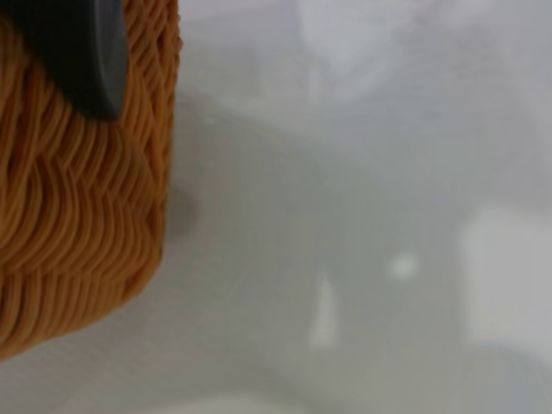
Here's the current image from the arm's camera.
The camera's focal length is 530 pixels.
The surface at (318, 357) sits twenty-one centimetres from the camera.
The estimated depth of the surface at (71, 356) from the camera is twenty-five centimetres.
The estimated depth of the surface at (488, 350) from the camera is nineteen centimetres.
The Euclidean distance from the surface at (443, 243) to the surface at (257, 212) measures eight centimetres.
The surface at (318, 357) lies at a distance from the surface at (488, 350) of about six centimetres.
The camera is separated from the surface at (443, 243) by twenty centimetres.
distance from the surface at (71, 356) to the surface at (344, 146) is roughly sixteen centimetres
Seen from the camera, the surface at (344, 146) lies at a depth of twenty-two centimetres.
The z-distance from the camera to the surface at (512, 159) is twenty centimetres.
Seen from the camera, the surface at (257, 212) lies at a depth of twenty-three centimetres.
